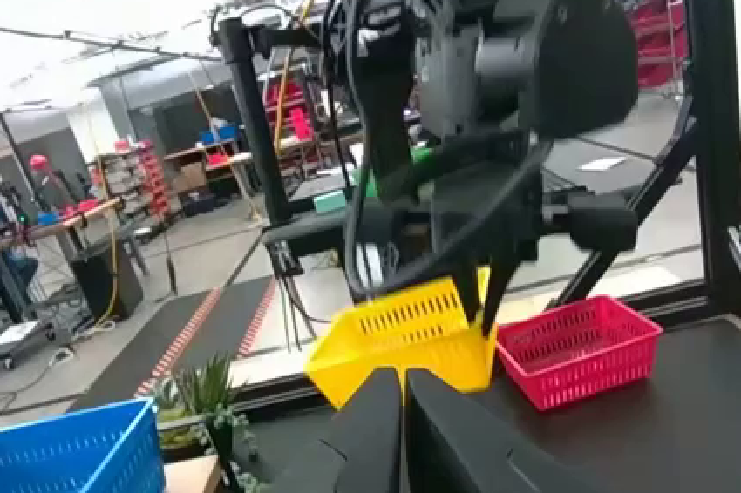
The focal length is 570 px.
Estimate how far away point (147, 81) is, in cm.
476.7
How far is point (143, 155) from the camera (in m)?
4.941
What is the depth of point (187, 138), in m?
5.088
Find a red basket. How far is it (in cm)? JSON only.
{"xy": [548, 351], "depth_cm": 68.1}
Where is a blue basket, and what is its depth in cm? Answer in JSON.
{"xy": [75, 460], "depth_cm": 39.1}
